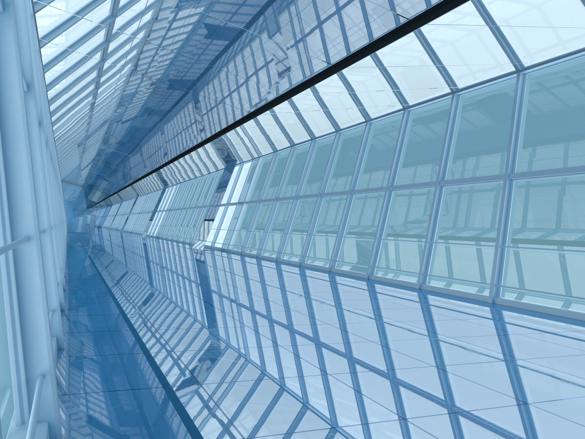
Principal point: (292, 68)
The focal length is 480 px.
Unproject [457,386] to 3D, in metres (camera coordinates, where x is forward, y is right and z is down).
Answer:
(3.58, 1.22, 2.35)

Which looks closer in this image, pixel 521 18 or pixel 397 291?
pixel 521 18

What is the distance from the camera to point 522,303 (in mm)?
7921

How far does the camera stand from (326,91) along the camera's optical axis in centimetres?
952

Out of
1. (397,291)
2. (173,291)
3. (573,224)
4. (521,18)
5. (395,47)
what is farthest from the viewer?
(573,224)

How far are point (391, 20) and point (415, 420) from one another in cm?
420

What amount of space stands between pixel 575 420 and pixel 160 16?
21.5 feet

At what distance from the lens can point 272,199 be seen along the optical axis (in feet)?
66.5

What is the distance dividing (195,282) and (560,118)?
53.3m

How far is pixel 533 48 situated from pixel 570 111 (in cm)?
5220

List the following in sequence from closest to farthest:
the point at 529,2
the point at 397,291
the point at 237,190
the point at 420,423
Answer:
the point at 420,423
the point at 529,2
the point at 397,291
the point at 237,190

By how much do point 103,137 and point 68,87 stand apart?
20.7 feet

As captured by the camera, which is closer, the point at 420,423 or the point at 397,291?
the point at 420,423

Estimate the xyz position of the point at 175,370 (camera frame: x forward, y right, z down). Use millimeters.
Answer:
(3649, -881, 2277)

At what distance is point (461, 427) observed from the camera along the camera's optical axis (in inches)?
111

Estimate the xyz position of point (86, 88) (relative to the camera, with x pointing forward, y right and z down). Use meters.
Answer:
(12.43, -5.29, 0.52)

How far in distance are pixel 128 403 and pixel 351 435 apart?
136 centimetres

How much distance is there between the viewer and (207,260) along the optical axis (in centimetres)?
1552

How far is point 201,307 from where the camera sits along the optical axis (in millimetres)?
6524

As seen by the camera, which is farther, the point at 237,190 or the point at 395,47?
the point at 237,190

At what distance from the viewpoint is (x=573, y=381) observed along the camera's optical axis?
385cm

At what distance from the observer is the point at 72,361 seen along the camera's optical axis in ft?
12.3

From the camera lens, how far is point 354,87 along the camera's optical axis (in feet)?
31.2
